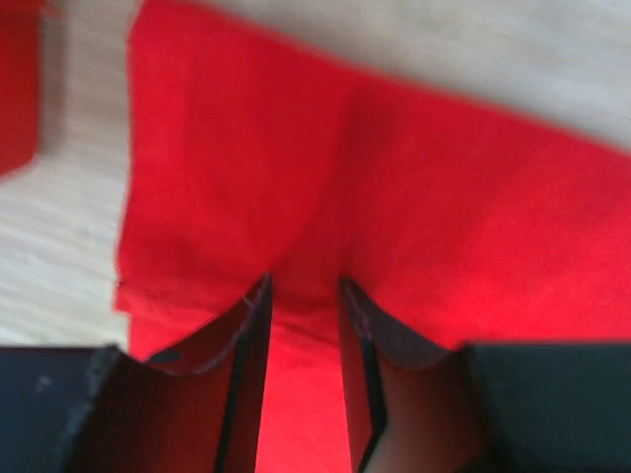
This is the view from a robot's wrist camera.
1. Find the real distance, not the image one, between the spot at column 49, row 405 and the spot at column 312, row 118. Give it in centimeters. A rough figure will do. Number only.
11
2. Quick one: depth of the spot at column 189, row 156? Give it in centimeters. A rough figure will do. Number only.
14
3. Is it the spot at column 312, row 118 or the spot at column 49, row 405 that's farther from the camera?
spot at column 312, row 118
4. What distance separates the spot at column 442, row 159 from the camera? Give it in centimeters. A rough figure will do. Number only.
13
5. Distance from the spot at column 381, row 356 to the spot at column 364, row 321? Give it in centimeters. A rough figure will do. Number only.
2
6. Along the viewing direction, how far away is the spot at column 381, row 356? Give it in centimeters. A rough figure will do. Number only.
7
